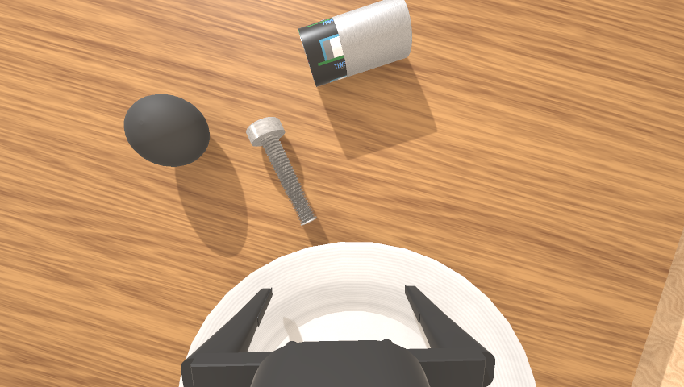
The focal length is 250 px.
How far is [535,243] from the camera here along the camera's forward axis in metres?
0.171

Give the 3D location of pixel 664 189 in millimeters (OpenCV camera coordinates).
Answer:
(216, -2, 168)

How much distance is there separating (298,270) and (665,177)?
25.2 centimetres

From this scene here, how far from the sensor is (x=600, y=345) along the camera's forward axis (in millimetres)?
172

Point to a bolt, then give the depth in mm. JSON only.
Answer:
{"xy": [269, 141], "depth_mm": 157}

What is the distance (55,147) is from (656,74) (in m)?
0.414

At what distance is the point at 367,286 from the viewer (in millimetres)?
164

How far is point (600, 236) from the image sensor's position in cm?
17.0

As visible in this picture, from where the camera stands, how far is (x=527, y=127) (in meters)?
0.169

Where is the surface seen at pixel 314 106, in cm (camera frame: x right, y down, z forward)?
(-1.9, -6.0, 17.2)

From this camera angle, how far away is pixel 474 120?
0.170 m

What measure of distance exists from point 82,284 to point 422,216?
0.246 m

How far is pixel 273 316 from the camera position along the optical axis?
16.6cm

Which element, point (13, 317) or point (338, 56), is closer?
point (338, 56)

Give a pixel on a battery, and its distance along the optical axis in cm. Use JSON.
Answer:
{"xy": [357, 40], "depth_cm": 13.9}

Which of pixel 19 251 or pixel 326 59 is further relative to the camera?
pixel 19 251

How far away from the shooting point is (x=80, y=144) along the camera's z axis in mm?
177

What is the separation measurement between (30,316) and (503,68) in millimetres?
376

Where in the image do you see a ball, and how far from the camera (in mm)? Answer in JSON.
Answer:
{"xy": [166, 130], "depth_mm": 135}
